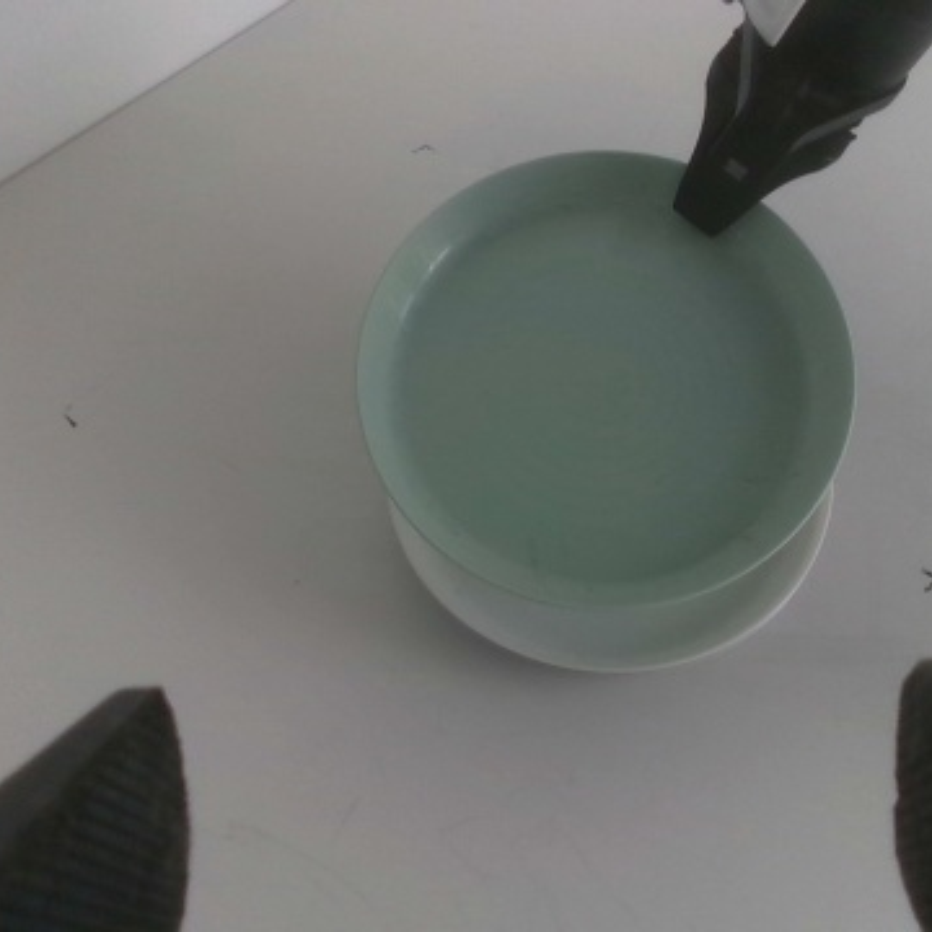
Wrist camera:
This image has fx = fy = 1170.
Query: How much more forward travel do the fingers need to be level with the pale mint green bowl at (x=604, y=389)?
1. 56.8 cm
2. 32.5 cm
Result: 2
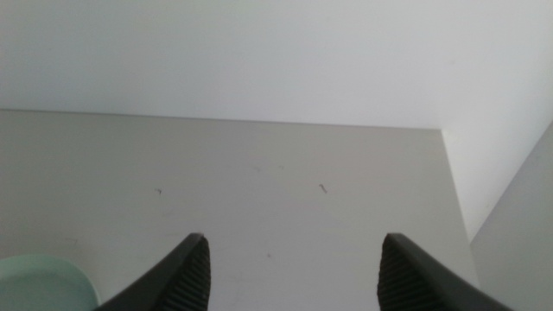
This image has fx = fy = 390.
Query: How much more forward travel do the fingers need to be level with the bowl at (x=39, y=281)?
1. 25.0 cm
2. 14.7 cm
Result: 1
